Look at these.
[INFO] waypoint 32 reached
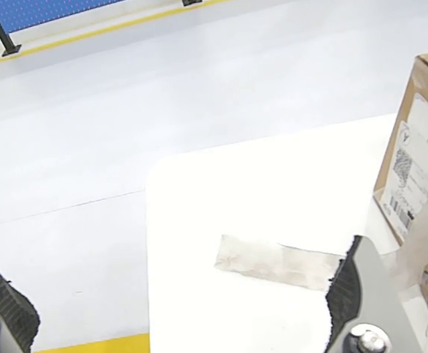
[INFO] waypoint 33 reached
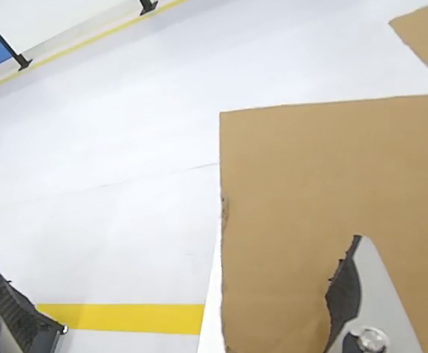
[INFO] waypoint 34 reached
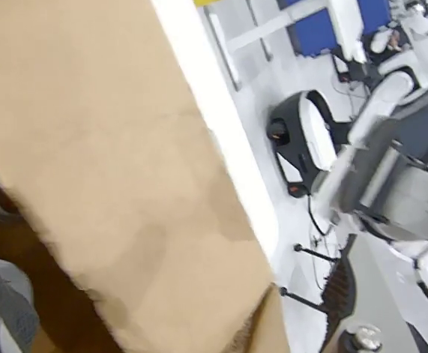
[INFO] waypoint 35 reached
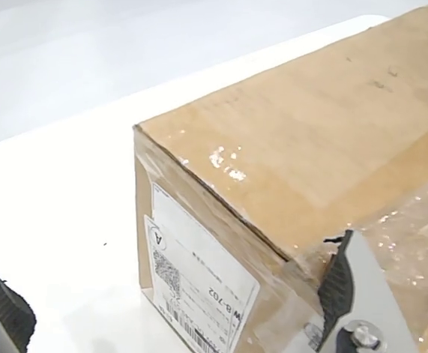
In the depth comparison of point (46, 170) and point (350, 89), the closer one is point (350, 89).
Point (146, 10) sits 2.272 meters from the camera.
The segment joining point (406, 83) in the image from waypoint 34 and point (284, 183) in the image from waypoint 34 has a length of 0.919 meters.
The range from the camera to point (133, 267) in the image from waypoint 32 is 1.136 meters.
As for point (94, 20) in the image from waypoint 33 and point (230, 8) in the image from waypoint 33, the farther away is point (94, 20) in the image from waypoint 33.
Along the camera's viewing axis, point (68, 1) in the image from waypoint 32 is 2.628 meters out.
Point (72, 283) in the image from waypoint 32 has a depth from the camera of 1.110 meters.
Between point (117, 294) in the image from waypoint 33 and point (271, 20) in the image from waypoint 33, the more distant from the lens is point (271, 20) in the image from waypoint 33.
